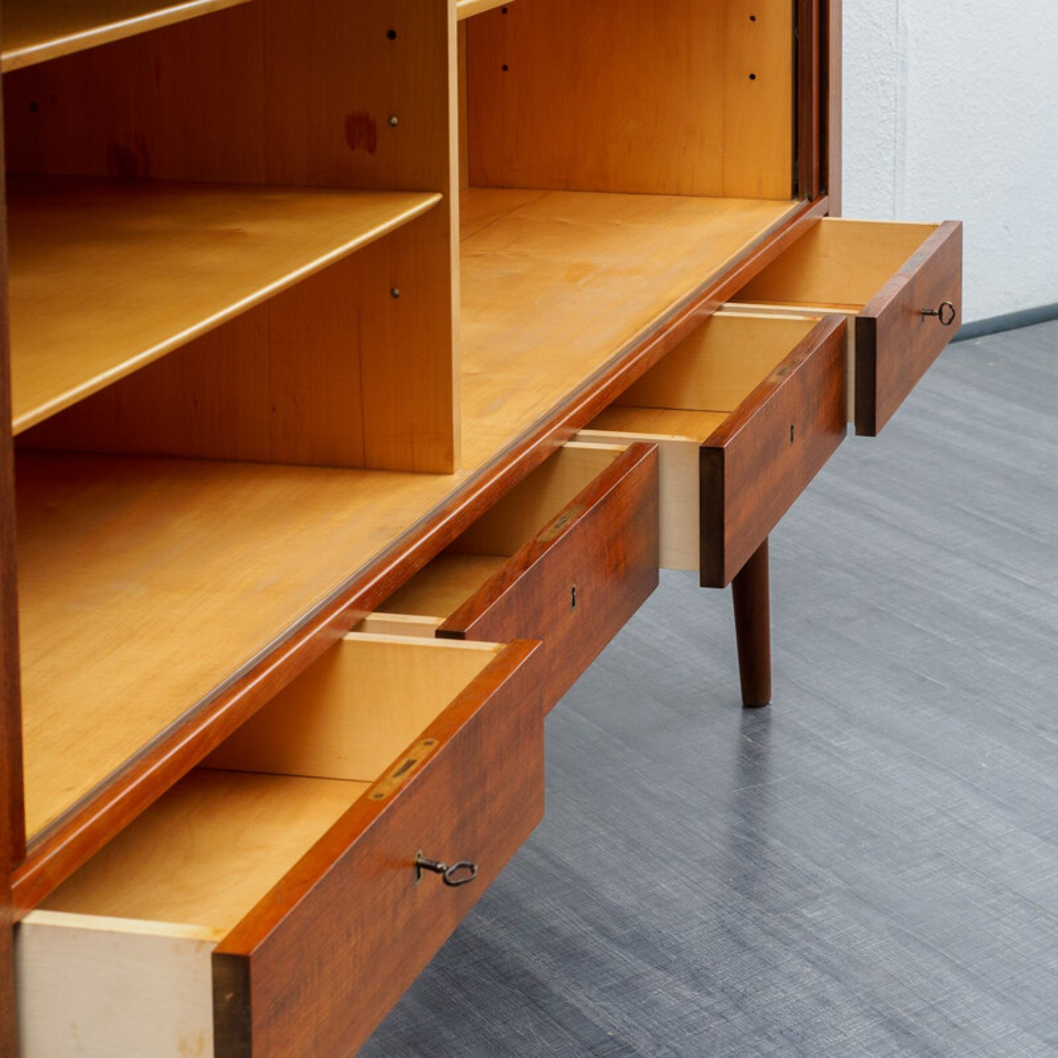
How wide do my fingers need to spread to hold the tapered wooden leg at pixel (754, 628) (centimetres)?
3.9 centimetres
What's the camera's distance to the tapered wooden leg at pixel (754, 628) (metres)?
3.287 metres
